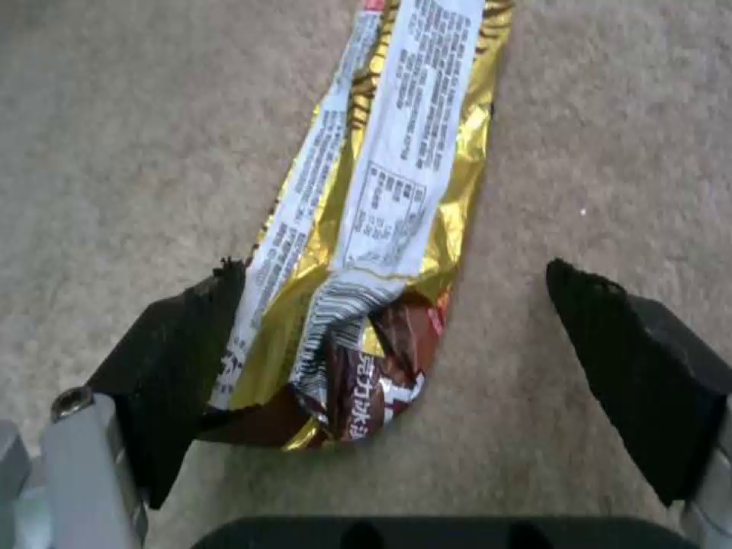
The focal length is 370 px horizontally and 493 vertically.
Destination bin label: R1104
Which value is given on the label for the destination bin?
The destination bin label gives the value R1104.
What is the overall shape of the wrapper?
The wrapper is elongated and roughly rectangular, with a crumpled end.
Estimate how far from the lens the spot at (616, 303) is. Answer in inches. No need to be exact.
roughly 4 inches
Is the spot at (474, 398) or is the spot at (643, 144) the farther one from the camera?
the spot at (643, 144)
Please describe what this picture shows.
A crumpled gold, white and brown wrapper with printed text lies on a greyish-beige surface between the dark fingers of a gripper.
